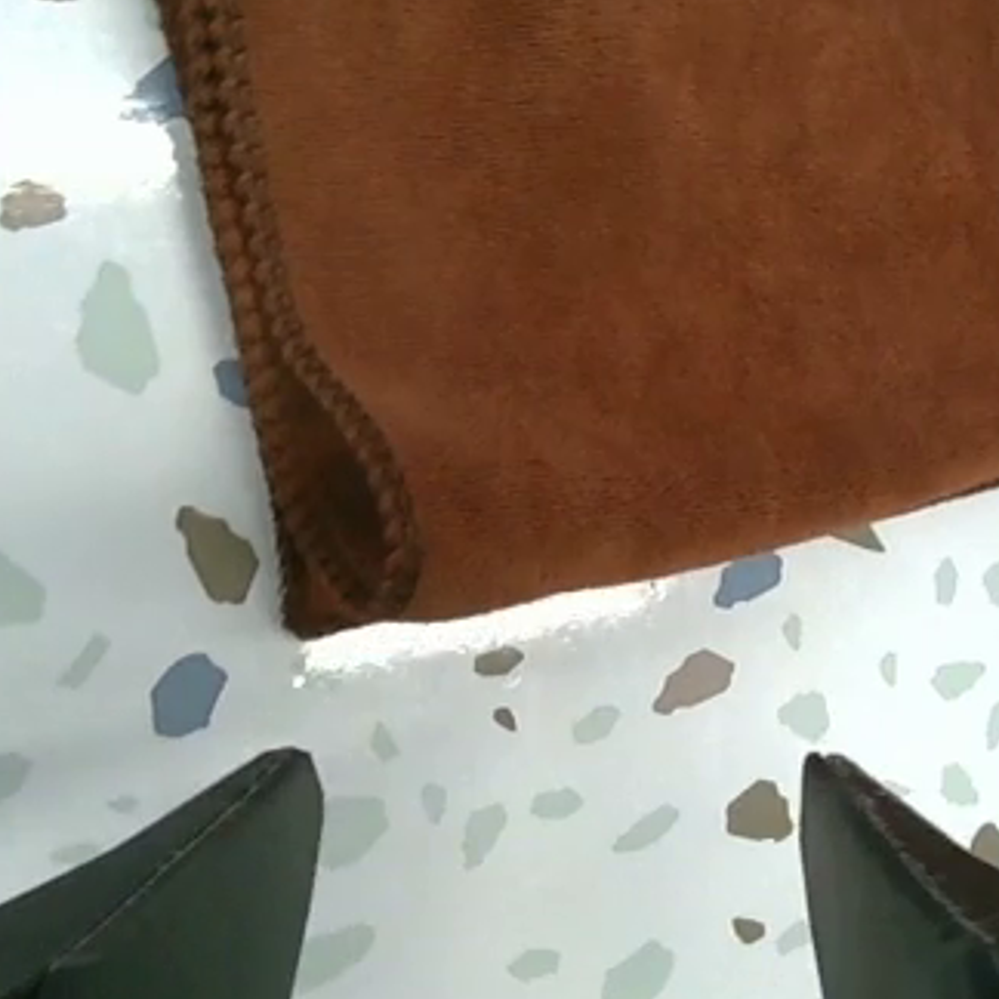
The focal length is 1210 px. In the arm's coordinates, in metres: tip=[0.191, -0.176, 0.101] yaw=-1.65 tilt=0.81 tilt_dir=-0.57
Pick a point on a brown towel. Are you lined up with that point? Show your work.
Brown towel: pixel (707, 195)
Spot straight below the gripper: (357, 642)
Offset right in the image ≈ 0.067 m
Offset up in the image ≈ 0.085 m
Image right, in the arm's axes = (cos(yaw), sin(yaw)) = (cos(-1.65), sin(-1.65)) = (-0.079, -0.997)
Image up, in the arm's axes = (-sin(yaw), cos(yaw)) = (0.997, -0.079)
Move = offset right * image right + offset up * image up = 0.067 * (-0.079, -0.997) + 0.085 * (0.997, -0.079) = (0.079, -0.074) m
Goal = tip + move = (0.191, -0.176) + (0.079, -0.074) = (0.270, -0.250) m
Length of the move = sqrt(0.079^2 + (-0.074)^2) = 0.108 m
Lined up (within 0.02 m)? 0.108 >= 0.02, so no
